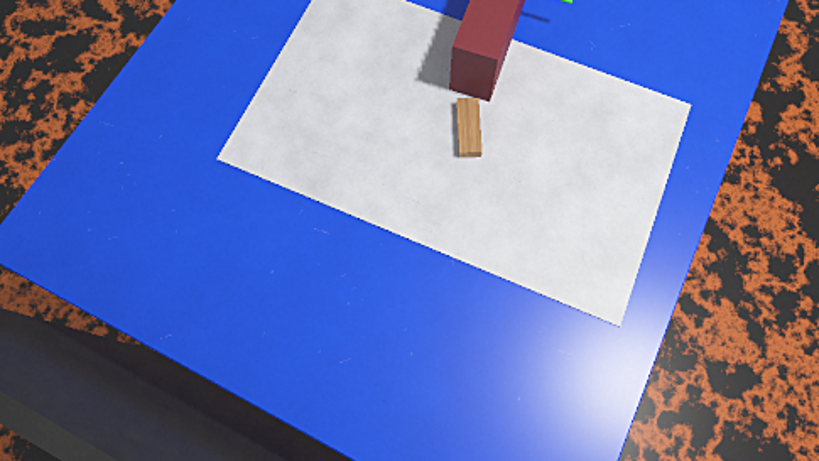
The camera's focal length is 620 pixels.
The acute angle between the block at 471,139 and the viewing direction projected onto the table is 3°.
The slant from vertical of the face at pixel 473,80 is 0°.
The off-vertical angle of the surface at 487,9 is 90°.
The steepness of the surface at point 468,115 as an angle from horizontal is 0°.
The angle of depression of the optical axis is 72°.
